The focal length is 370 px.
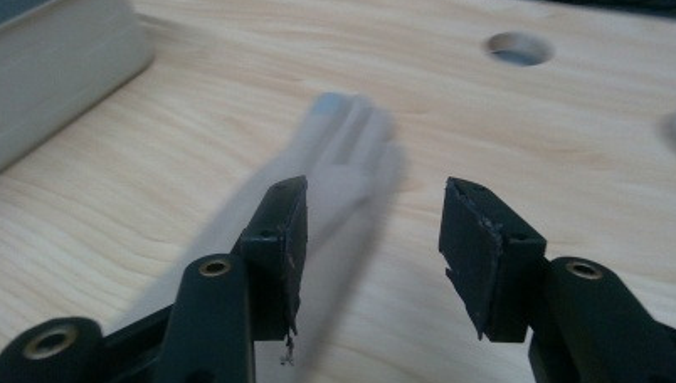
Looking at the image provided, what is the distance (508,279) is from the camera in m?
0.076

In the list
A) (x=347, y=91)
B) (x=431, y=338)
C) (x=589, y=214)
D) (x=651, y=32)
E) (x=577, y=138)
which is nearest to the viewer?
(x=431, y=338)

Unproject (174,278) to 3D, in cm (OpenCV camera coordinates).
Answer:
(-8.2, 4.3, 18.1)

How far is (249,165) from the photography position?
8.90 inches

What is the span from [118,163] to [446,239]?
0.710 ft

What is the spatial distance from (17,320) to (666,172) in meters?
0.347

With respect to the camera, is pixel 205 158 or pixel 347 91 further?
pixel 347 91

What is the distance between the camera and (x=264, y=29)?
32.8cm

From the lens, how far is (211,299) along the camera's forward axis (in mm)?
61

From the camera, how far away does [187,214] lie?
0.673 ft

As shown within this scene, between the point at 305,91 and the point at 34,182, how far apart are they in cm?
18.4

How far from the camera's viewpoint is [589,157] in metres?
0.214

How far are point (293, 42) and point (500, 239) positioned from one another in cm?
28.2

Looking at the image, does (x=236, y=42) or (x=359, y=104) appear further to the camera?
(x=236, y=42)

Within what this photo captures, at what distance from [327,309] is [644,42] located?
12.59 inches

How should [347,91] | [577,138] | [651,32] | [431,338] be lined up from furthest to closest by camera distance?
[651,32] > [347,91] > [577,138] > [431,338]

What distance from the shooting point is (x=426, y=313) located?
6.46 inches

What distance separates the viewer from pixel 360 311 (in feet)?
0.545

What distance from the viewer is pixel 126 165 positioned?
23.2 centimetres

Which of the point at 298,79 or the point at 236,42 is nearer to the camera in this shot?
the point at 298,79

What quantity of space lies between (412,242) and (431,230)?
1.2cm

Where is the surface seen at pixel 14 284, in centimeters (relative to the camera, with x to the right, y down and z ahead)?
(-16.4, 4.7, 18.4)

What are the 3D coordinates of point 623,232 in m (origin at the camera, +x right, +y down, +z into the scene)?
(0.144, 0.021, 0.183)
